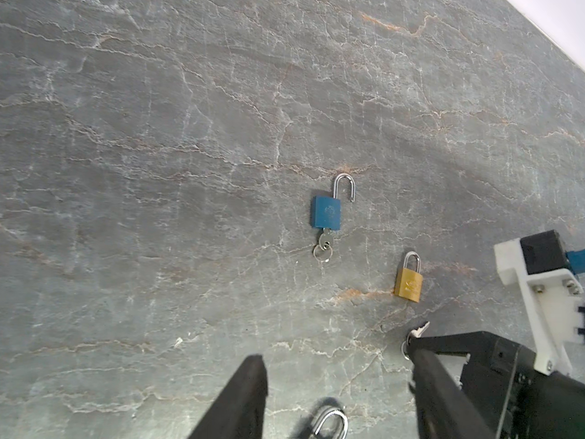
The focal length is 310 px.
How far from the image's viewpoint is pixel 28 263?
0.196m

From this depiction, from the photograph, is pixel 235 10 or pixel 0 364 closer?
pixel 0 364

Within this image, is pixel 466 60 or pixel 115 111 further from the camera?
pixel 466 60

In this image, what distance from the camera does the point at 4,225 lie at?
0.640ft

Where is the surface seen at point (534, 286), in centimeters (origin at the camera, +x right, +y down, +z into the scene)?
(17.3, 4.5, 19.9)

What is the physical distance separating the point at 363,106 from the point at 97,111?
8.43 inches

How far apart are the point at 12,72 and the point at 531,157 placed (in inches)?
20.93

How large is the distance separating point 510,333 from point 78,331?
390 millimetres

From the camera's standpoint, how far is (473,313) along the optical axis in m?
0.306

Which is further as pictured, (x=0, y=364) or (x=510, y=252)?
(x=510, y=252)

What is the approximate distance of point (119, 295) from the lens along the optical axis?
0.208 meters

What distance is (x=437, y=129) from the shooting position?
0.323 m

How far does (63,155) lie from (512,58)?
53.3cm

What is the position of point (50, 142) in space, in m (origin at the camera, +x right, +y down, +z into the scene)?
(-0.144, -0.045, 0.206)

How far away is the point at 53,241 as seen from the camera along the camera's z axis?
20.1 cm

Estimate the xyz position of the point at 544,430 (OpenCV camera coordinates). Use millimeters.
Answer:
(138, 108, 156)

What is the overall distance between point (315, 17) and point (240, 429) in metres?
0.312

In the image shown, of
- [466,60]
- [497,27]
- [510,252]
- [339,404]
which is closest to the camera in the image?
[510,252]

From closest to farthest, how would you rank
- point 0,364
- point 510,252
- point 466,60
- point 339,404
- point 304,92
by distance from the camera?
point 0,364
point 510,252
point 339,404
point 304,92
point 466,60

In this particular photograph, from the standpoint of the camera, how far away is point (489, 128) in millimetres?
357

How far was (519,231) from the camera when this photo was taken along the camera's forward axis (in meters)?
0.350

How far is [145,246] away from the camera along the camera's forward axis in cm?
21.6

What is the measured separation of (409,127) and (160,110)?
23.3cm
